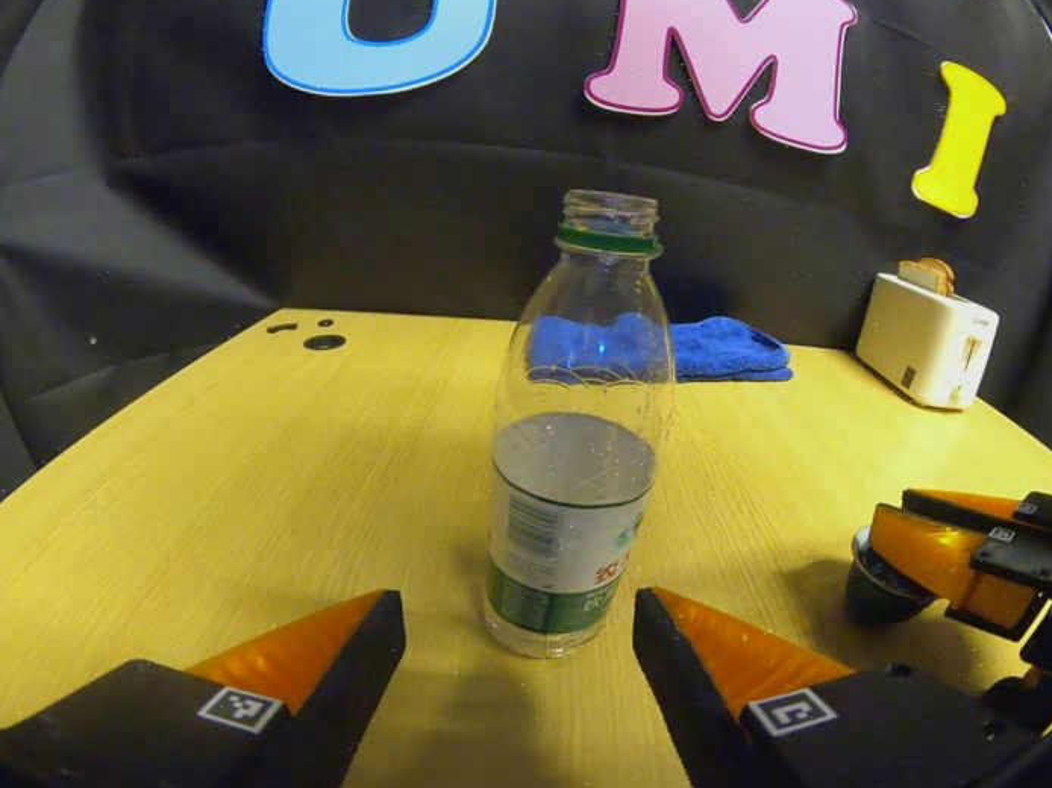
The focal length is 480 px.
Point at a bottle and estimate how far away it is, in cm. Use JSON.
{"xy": [587, 365], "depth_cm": 14.2}
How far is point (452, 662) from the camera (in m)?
0.195
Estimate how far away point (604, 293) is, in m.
0.135
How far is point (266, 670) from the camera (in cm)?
9.0
